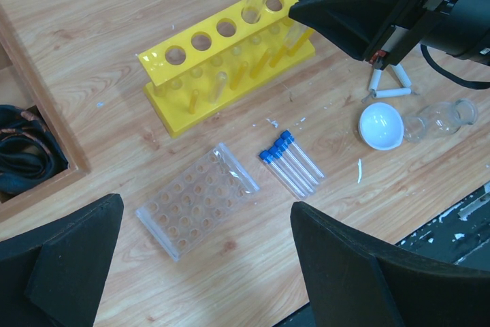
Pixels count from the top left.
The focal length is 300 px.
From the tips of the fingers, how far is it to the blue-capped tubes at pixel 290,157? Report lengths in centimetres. 27.2 cm
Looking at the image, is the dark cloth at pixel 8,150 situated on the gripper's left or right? Left
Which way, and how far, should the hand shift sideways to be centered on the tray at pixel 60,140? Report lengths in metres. 0.163 m to the left
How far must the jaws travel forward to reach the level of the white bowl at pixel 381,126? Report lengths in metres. 0.223 m
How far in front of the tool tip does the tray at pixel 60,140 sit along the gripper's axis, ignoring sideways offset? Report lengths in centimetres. 14.3 cm
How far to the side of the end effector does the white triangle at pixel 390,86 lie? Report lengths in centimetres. 26.4 cm to the right
